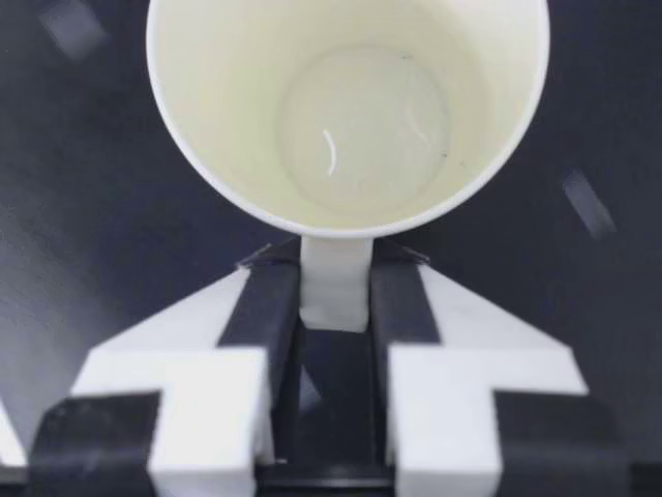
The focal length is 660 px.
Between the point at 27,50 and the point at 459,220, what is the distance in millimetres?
194

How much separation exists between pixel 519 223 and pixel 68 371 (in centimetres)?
18.8

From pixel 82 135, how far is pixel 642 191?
22.4cm

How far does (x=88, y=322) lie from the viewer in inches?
10.51

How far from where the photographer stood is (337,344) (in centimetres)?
25.5

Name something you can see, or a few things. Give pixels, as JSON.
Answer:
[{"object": "cup", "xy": [352, 115]}]

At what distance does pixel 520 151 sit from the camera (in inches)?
10.01

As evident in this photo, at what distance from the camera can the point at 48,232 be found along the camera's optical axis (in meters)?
0.27

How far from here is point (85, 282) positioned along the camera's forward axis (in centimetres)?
26.8

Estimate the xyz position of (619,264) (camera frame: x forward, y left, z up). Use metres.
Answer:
(0.247, -0.109, -0.002)

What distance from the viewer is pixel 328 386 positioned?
25.4cm

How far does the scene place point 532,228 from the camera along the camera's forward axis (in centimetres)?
25.0

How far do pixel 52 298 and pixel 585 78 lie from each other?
9.03 inches

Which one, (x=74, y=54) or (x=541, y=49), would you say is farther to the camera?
(x=74, y=54)

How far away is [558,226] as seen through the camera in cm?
25.0

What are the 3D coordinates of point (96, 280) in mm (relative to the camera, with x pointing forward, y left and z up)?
(268, 94, -9)

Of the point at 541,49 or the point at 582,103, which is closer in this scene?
the point at 541,49
